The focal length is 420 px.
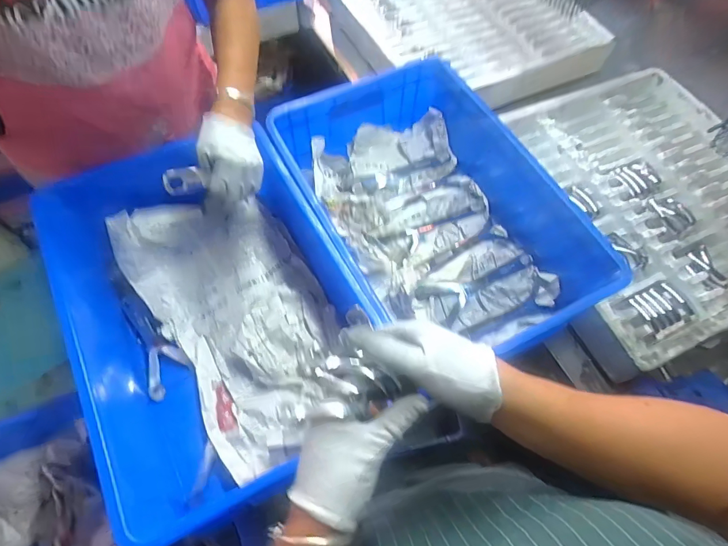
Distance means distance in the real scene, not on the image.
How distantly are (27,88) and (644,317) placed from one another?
0.933m

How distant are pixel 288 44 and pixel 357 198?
102.4 cm

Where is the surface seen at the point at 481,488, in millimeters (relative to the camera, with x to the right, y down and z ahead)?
(99, 181, 354)

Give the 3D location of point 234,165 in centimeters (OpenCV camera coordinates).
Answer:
(-17.1, -14.2, 55.8)

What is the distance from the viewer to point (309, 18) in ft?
3.878

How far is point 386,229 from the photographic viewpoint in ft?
2.461

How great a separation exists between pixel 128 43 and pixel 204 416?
0.504m

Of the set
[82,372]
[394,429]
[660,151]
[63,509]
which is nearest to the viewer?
[394,429]

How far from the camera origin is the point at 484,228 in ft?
2.463

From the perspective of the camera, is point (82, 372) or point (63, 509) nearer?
point (82, 372)

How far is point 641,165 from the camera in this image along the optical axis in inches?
33.72

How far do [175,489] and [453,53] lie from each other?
1.027 meters

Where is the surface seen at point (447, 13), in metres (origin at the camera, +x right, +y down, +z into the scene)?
(0.213, -0.659, 1.069)

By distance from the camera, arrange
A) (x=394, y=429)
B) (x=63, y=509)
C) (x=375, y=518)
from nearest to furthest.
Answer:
(x=394, y=429) → (x=375, y=518) → (x=63, y=509)

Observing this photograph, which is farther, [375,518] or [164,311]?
[164,311]

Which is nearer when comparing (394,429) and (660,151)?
(394,429)

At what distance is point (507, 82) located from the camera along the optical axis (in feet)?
3.095

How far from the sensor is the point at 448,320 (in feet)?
2.242

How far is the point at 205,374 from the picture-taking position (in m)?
0.665

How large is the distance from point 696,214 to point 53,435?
119.7cm

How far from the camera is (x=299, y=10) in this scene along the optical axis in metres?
1.171

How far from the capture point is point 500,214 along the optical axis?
0.798 metres

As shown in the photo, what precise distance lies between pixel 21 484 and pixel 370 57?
1090mm
